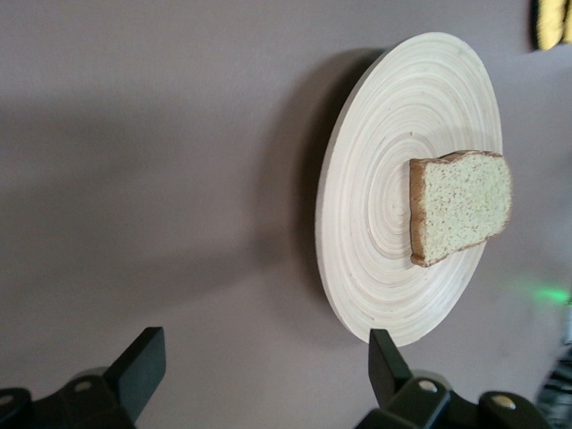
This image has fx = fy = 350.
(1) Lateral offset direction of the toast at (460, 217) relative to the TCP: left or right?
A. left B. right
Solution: B. right
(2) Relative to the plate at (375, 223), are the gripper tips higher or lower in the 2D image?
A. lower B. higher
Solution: A. lower
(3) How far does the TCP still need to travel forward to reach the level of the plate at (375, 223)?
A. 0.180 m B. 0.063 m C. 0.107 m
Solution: A. 0.180 m
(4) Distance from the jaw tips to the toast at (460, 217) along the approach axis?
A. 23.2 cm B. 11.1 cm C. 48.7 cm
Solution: A. 23.2 cm
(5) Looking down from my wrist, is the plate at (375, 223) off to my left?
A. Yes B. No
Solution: B. No
